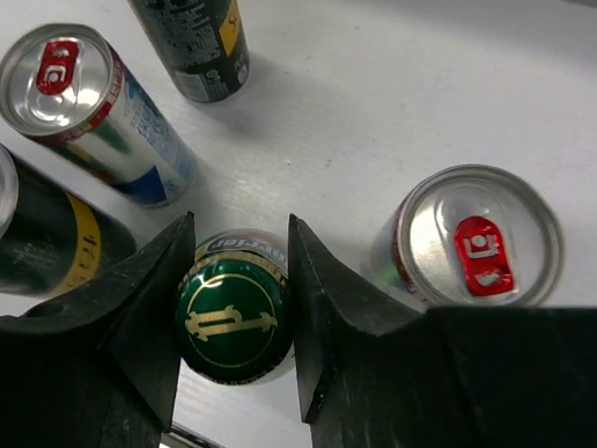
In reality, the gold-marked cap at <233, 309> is 27 mm wide.
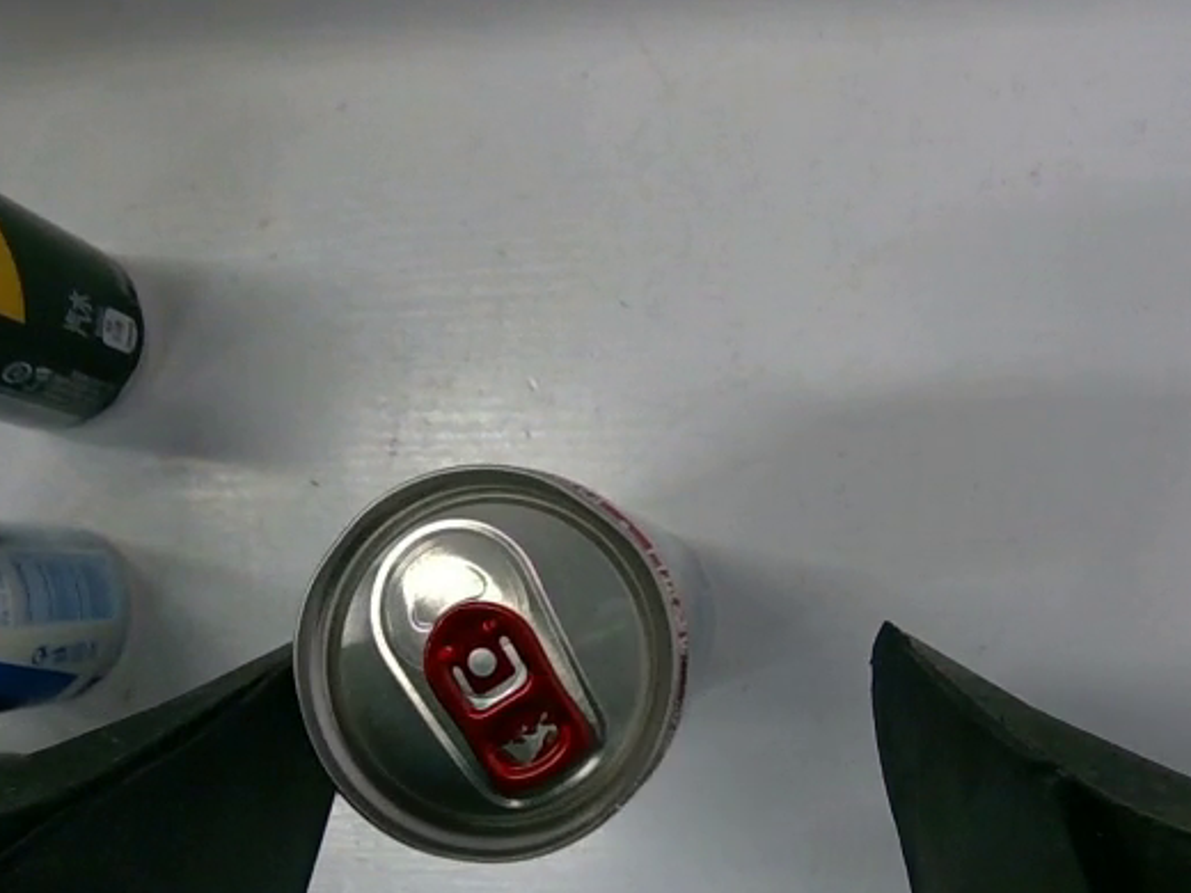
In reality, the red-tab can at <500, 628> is 50 mm wide.
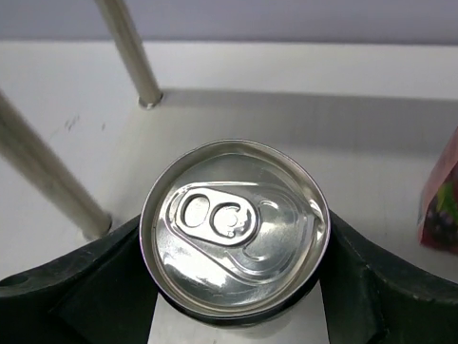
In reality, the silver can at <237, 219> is 54 mm wide.
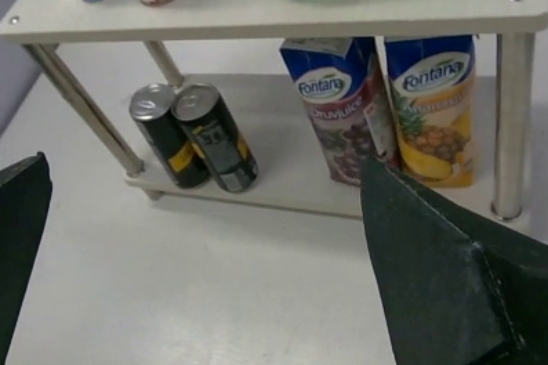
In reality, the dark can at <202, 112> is 52 mm wide.
